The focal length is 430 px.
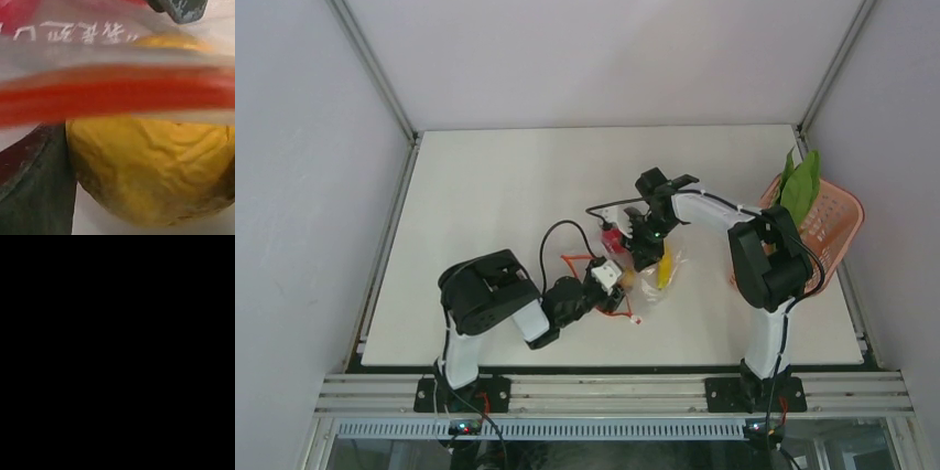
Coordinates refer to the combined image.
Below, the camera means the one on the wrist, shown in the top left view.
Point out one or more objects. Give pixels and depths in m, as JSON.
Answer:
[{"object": "wrinkled yellow-orange round fruit", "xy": [145, 183], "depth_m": 0.109}]

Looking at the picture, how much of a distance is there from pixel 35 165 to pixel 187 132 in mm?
37

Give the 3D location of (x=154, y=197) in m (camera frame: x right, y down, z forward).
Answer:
(0.010, 0.020, 0.111)

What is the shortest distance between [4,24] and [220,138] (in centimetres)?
8.2

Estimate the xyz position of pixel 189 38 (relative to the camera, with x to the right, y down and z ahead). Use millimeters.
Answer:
(22, -24, 125)

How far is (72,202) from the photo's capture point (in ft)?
0.429

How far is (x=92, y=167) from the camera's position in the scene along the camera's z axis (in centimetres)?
11.6

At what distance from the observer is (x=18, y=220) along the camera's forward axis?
86 millimetres

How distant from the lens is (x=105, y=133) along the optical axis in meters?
0.112

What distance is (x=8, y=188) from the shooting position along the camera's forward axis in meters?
0.085

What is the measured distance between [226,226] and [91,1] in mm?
94

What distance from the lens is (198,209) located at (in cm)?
11.4

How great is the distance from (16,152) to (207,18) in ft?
0.334

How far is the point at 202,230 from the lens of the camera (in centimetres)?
14.9

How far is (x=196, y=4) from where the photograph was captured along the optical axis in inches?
5.17
